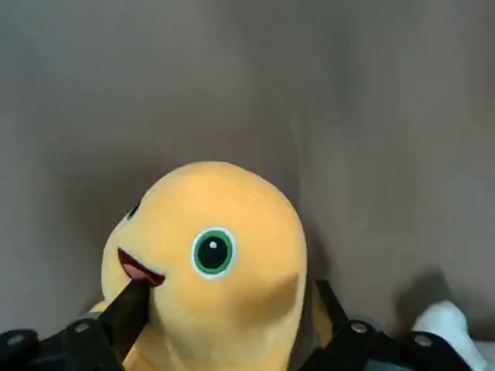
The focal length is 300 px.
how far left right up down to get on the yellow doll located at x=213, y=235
Left: 0.3 in, then up: 1.3 in
